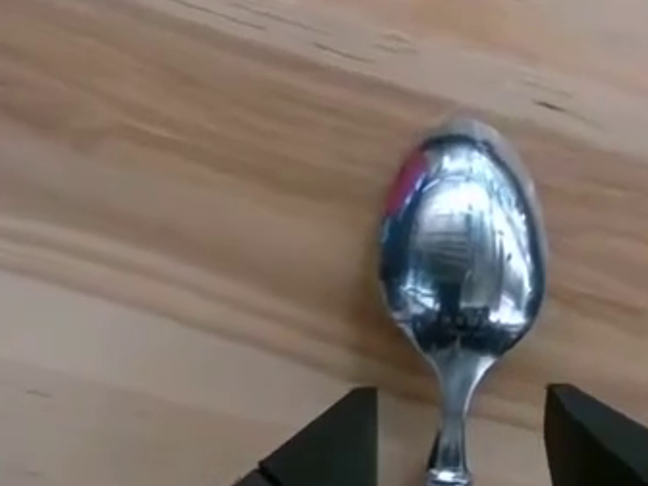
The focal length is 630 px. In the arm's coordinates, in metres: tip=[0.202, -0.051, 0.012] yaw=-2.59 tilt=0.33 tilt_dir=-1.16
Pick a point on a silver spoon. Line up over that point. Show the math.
Silver spoon: pixel (458, 247)
Going straight down, the gripper lands at: (455, 393)
Offset right in the picture ≈ 0.000 m
Offset up in the picture ≈ 0.029 m
Picture right, in the arm's axes = (cos(yaw), sin(yaw)) = (cos(-2.59), sin(-2.59)) = (-0.852, -0.524)
Picture up, in the arm's axes = (-sin(yaw), cos(yaw)) = (0.524, -0.852)
Move = offset right × picture right + offset up × picture up = 0.000 × (-0.852, -0.524) + 0.029 × (0.524, -0.852) = (0.015, -0.025) m
Goal = tip + move = (0.202, -0.051) + (0.015, -0.025) = (0.217, -0.076) m
Length of the move = √(0.015² + (-0.025)²) = 0.029 m
Lined up to begin with (within 0.02 m)? 0.029 ≥ 0.02, so no
